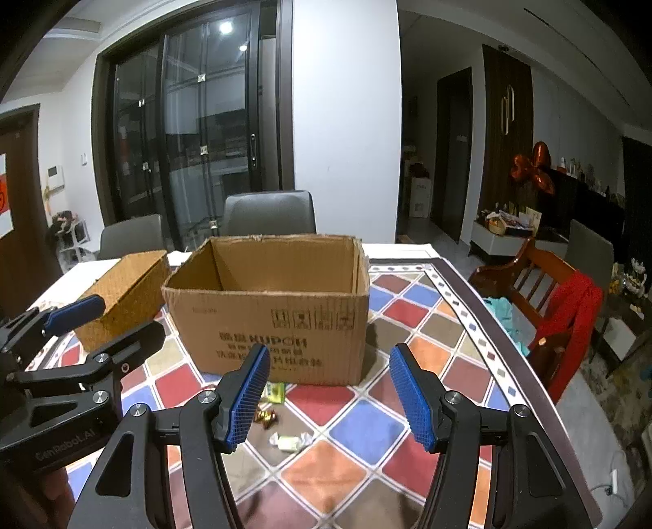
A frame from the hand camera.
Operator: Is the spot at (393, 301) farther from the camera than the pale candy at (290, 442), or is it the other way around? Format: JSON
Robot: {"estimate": "spot at (393, 301)"}
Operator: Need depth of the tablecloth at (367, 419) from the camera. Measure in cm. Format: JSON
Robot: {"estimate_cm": 26.8}
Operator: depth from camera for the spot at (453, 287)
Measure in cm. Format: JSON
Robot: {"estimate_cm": 51.7}
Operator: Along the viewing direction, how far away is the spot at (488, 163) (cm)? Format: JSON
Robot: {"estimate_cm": 188.5}
